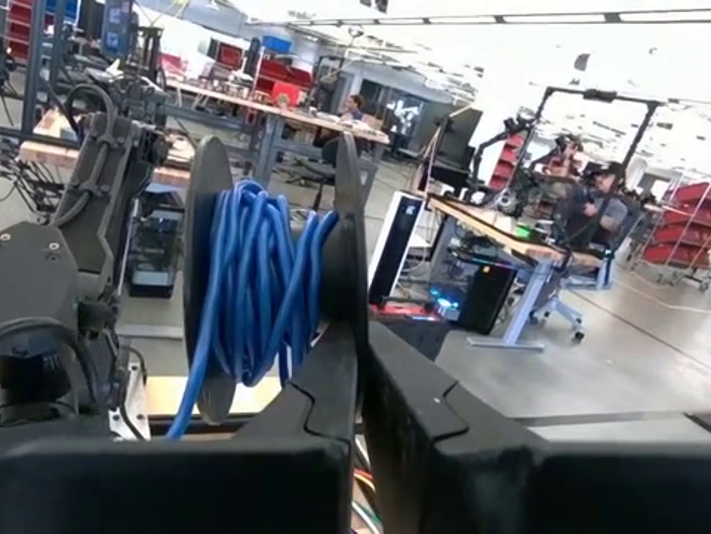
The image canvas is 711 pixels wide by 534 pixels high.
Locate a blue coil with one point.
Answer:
(261, 289)

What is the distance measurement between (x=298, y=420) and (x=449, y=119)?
398.7 cm

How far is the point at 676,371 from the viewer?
12.225 ft

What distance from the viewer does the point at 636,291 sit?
18.124ft

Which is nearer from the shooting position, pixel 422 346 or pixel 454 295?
pixel 422 346

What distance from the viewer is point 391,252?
246.9cm

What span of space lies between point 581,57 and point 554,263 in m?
2.584

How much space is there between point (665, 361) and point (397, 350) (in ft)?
14.950

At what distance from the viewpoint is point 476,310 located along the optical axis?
131.02 inches

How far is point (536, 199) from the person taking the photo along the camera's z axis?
353.0 centimetres

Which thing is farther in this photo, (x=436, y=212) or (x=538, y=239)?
(x=436, y=212)

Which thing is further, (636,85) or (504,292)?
(636,85)

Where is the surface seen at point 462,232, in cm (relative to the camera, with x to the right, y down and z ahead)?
(80.7, -26.6, 369.4)

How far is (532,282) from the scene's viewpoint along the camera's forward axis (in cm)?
319.2

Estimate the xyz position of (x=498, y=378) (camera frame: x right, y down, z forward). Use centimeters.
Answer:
(82.4, 65.0, 284.8)

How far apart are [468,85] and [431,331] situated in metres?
3.349

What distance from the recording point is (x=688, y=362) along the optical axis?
400.3 cm

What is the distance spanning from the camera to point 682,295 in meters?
5.567
